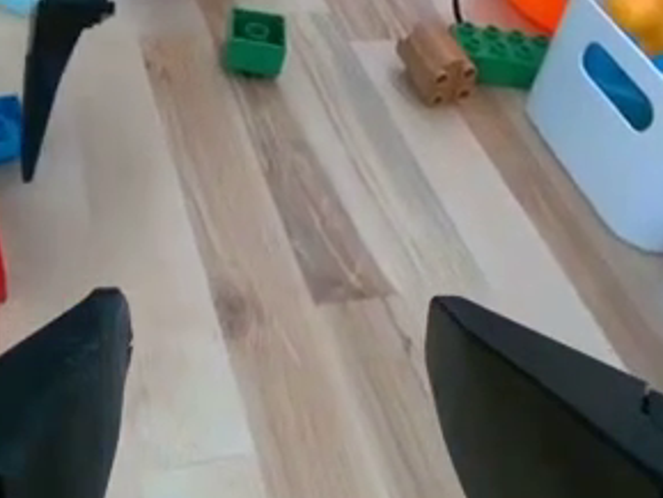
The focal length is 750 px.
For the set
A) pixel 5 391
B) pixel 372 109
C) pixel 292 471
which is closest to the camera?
pixel 5 391

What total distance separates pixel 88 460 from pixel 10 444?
2.3cm

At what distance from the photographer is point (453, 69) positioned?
1.408 feet

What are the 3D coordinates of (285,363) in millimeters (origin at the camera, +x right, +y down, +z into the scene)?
(-20, 46, 304)

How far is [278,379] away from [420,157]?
0.539ft

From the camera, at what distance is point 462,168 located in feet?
1.355

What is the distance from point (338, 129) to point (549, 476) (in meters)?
0.337

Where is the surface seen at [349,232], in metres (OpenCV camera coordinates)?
(0.007, -0.008, 0.360)

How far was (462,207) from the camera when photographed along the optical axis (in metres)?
0.393

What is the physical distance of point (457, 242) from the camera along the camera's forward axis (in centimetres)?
37.6

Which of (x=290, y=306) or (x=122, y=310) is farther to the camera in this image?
(x=290, y=306)

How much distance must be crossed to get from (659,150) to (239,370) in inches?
8.85

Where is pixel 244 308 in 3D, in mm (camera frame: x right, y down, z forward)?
(-37, 25, 314)

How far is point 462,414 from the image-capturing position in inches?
3.91

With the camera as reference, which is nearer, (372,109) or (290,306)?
(290,306)

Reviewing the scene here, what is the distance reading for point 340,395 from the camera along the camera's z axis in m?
0.302

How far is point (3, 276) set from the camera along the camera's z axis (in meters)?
0.270

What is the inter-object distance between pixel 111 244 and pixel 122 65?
12.6 cm

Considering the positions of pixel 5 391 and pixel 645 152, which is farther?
pixel 645 152

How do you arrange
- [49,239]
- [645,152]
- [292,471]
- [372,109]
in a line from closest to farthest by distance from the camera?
[292,471] < [49,239] < [645,152] < [372,109]

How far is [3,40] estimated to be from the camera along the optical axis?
37.5cm

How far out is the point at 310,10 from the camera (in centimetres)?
47.4

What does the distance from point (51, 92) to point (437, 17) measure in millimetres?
306
